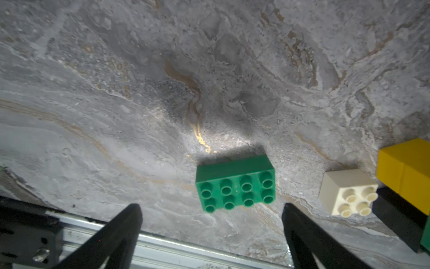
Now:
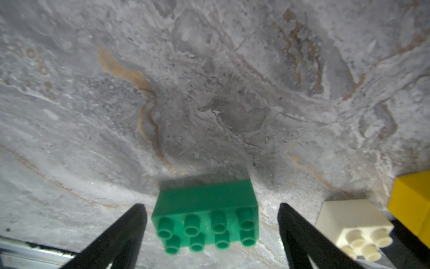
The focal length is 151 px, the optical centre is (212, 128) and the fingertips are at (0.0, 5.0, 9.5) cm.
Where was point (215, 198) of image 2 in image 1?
[242, 167]
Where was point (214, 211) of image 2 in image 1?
[242, 176]
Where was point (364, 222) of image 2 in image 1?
[356, 183]
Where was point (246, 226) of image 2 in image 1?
[267, 185]
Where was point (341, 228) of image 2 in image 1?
[339, 188]
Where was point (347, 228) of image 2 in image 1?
[343, 187]
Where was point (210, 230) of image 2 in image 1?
[239, 192]
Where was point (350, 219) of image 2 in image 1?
[345, 182]
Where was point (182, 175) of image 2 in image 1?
[215, 153]
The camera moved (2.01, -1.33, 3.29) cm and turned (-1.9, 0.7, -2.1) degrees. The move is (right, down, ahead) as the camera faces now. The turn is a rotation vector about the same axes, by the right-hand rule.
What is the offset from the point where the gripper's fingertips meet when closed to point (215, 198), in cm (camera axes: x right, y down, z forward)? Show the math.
Match in image 1: (242, 167)
Lens distortion: small
Without the rotation = (242, 167) rotated by (1.9, -0.7, 2.1) degrees = (239, 163)
Parallax in y = 163 - 198 = -35 px
Pixels from centre = 163 - 128 = 35 px
Depth = (focal length × move down - pixels from centre × move ahead) / parallax = (151 × (-1.33) - 35 × 3.29) / (-35) = (-200.83 - 115.15) / (-35) = -315.98 / (-35) = 9.0 cm
Right of the camera ≈ 0.2 cm
Down from the camera ≈ 4.0 cm
From the fingertips = (right, down, depth) - fingertips = (0.2, 4.0, 9.0) - (0.0, 5.0, 9.5) = (0.2, -1.0, -0.5) cm
If I closed now, would that point be between the fingertips? maybe
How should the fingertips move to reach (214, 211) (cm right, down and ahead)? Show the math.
Match in image 1: (242, 176)
Lens distortion: small
Without the rotation = (242, 176) rotated by (1.9, -0.7, 2.1) degrees = (238, 171)
Parallax in y = 171 - 211 = -40 px
Pixels from centre = 171 - 128 = 43 px
Depth = (focal length × move down - pixels from centre × move ahead) / parallax = (151 × (-1.33) - 43 × 3.29) / (-40) = (-200.83 - 141.47) / (-40) = -342.3 / (-40) = 8.6 cm
Right of the camera ≈ 0.1 cm
Down from the camera ≈ 4.5 cm
From the fingertips = (right, down, depth) - fingertips = (0.1, 4.5, 8.6) - (0.0, 5.0, 9.5) = (0.1, -0.5, -0.9) cm
If I closed now, would that point be between the fingertips? yes
